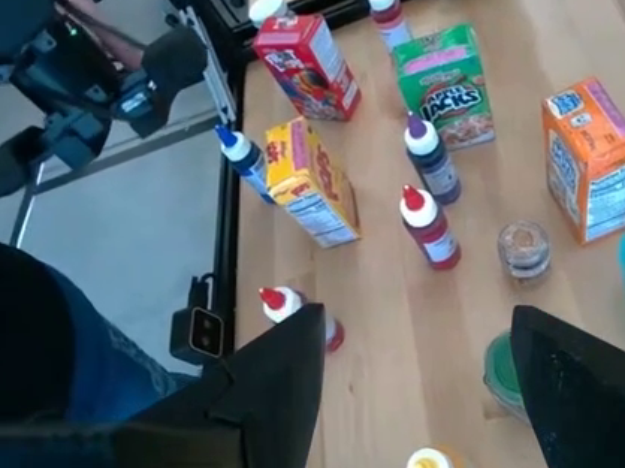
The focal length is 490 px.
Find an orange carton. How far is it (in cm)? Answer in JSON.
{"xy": [308, 184], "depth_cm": 41.3}
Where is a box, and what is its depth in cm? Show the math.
Pixel: (295, 45)
Edges: (280, 18), (333, 119)
Apparent span = √((333 - 280)² + (119 - 18)²) = 114 px
Real span ≈ 12.6 cm
Distance from the camera = focal length · real span / apparent span = 490 · 12.6 / 114 = 54.2 cm
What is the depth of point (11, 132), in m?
2.586
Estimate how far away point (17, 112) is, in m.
2.666
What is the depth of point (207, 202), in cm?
183.8
